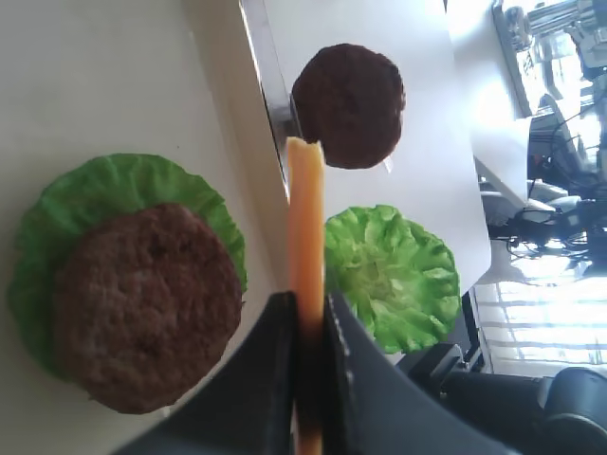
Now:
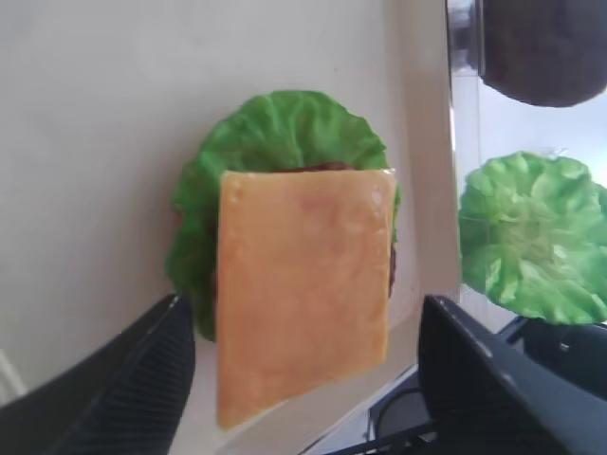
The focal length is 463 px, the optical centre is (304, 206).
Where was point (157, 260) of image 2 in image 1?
[5, 309]
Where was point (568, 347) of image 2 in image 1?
[446, 394]
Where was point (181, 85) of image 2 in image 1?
[27, 152]
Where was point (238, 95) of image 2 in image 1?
[83, 161]
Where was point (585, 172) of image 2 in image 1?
[397, 212]
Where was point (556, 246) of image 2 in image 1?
[393, 281]
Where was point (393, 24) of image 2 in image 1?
[224, 111]
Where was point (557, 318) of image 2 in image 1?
[411, 347]
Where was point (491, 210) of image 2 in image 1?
[339, 261]
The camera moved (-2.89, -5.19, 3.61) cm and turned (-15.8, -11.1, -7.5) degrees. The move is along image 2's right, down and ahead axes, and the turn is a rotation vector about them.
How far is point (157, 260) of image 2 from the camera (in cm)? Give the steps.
In image 1: (5, 309)
Lens distortion: small
Without the rotation = (5, 309) rotated by (15.8, 11.1, 7.5) degrees = (120, 146)
Shift in y = 146 − 260 = -114 px
Pixels from centre = 146 − 206 = -60 px
Depth = (focal length × move down − pixels from centre × move ahead) ÷ shift = (463 × (-5.19) − (-60) × 3.61) ÷ (-114) = (-2402.97 − (-216.6)) ÷ (-114) = -2186.37 ÷ (-114) = 19.2 cm
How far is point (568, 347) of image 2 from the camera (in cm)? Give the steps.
In image 1: (446, 394)
Lens distortion: small
Without the rotation = (446, 394) rotated by (15.8, 11.1, 7.5) degrees = (518, 288)
Shift in y = 288 − 347 = -59 px
Pixels from centre = 288 − 206 = 82 px
Depth = (focal length × move down − pixels from centre × move ahead) ÷ shift = (463 × (-5.19) − 82 × 3.61) ÷ (-59) = (-2402.97 − 296.02) ÷ (-59) = -2698.99 ÷ (-59) = 45.7 cm
